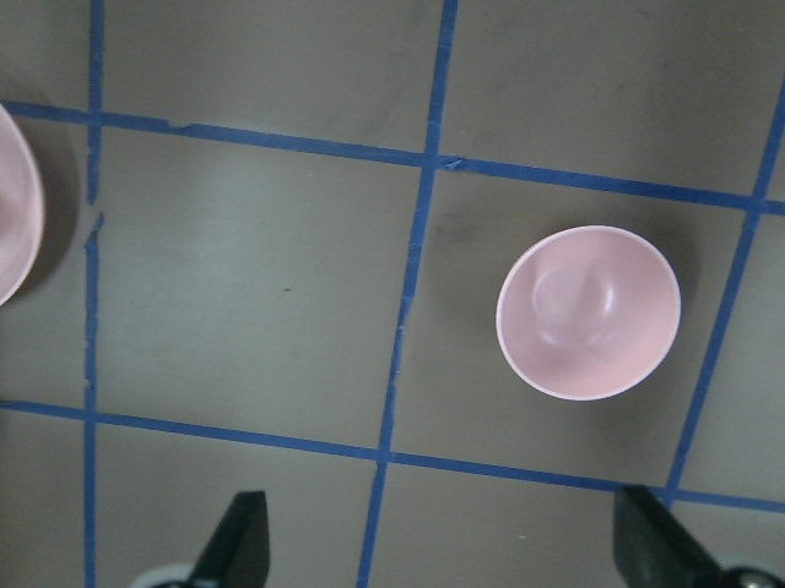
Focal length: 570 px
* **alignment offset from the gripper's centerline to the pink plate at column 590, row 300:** 13 cm to the right; 3 cm up
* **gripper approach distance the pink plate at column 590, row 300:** 27 cm
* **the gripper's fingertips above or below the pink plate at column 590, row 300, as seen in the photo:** below
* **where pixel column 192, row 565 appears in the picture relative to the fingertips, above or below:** below
